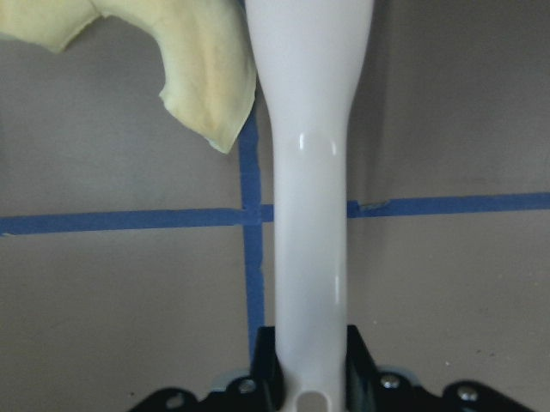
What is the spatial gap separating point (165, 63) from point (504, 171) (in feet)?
0.56

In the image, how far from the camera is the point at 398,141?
0.19 metres

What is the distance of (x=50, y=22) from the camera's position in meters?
0.16

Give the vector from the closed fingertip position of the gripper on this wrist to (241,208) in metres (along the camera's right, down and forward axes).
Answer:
(-0.029, -0.057, 0.039)

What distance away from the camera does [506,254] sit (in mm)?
226

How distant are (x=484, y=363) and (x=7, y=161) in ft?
0.98

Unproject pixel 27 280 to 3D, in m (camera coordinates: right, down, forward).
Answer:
(-0.130, 0.038, 0.207)

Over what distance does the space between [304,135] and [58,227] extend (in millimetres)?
141

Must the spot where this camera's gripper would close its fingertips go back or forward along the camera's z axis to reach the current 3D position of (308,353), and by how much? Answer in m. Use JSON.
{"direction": "back", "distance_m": 0.033}

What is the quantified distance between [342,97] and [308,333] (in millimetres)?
75

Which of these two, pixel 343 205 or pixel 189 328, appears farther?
pixel 189 328

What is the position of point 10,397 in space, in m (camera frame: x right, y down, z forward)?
(-0.161, 0.116, 0.240)

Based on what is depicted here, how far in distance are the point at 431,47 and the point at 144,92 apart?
4.99 inches

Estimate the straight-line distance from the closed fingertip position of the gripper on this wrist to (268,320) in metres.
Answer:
0.07

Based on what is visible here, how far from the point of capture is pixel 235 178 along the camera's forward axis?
19.3 centimetres

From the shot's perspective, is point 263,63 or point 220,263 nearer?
point 263,63

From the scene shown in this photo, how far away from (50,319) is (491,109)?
0.25m

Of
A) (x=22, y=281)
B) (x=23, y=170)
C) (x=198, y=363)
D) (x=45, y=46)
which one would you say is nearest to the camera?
(x=45, y=46)

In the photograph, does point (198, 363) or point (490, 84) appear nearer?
point (490, 84)

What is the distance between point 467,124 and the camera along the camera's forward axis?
0.627 feet

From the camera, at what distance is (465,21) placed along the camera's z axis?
17.1 cm

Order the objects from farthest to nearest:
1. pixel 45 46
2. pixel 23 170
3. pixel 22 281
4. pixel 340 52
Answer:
pixel 22 281 > pixel 23 170 > pixel 45 46 > pixel 340 52

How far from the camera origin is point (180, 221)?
0.656 feet

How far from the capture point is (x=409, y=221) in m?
0.21

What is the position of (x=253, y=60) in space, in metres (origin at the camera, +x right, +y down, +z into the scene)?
(-0.010, -0.062, 0.167)

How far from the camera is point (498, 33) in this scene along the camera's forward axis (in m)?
0.17

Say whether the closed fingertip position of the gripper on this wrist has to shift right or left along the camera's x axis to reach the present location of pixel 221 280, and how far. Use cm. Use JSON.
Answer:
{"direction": "left", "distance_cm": 4.2}
